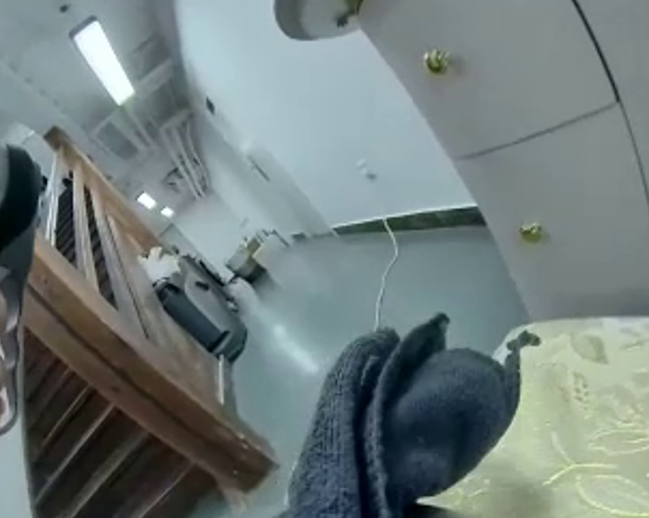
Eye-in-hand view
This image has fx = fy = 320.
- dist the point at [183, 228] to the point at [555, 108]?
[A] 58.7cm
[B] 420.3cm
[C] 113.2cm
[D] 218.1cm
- [B]
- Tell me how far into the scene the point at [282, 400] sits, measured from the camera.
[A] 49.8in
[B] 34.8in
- [A]
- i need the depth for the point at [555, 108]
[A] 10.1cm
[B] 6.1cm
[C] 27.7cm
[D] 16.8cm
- [C]
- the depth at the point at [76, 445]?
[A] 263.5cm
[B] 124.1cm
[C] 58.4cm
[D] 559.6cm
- [B]
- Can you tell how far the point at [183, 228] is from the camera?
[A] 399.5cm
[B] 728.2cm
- [A]
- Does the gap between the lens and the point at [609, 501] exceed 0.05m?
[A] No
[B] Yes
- [B]
